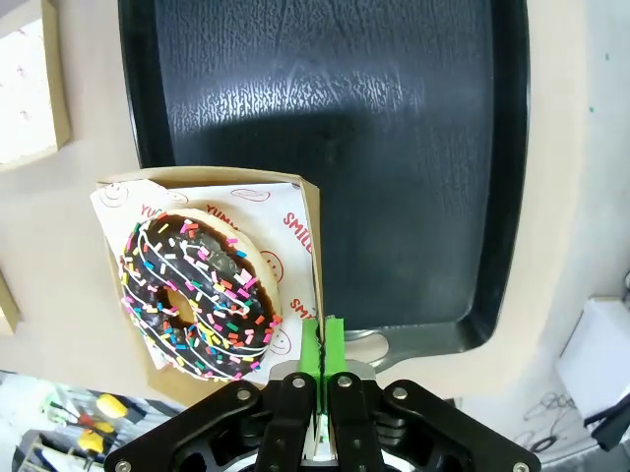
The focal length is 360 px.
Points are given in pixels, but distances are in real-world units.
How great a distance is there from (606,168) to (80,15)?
1548 mm

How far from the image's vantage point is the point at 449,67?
0.223m

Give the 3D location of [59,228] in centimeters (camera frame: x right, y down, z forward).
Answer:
(-26.1, -1.5, 29.2)

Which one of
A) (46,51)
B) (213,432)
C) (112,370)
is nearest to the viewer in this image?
(213,432)

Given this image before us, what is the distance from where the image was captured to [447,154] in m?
0.253

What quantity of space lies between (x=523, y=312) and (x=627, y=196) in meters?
1.342

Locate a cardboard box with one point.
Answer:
[312, 219]

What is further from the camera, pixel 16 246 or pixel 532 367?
pixel 532 367

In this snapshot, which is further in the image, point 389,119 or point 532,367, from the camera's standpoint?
point 532,367

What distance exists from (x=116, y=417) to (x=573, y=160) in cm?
87.6

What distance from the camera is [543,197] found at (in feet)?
0.888

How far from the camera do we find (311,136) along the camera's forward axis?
0.817 feet

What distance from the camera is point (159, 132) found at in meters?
0.243

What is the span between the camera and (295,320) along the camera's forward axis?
0.533 feet

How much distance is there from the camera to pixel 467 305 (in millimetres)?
316

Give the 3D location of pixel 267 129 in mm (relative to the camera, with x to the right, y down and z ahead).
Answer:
(-38, -83, 247)

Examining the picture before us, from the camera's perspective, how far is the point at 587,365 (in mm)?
1298

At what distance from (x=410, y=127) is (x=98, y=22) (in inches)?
10.39

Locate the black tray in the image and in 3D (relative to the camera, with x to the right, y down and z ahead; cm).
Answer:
[393, 147], at (5.4, -7.0, 25.2)
